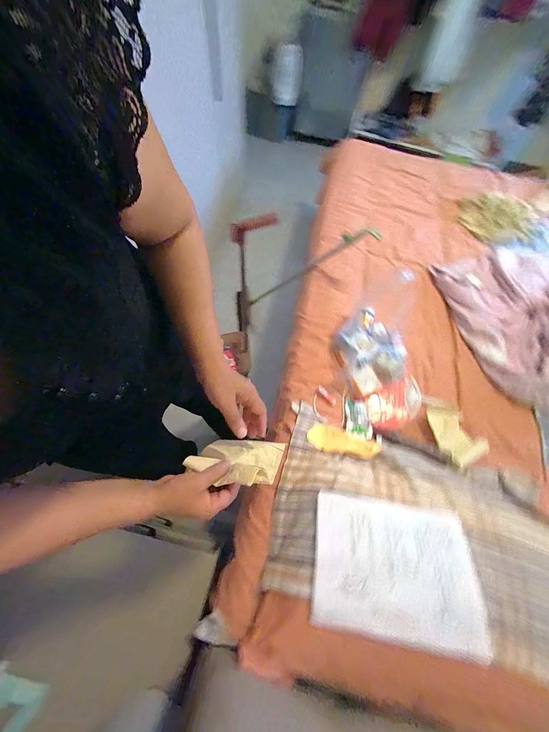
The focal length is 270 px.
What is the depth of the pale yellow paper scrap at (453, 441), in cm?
74.7
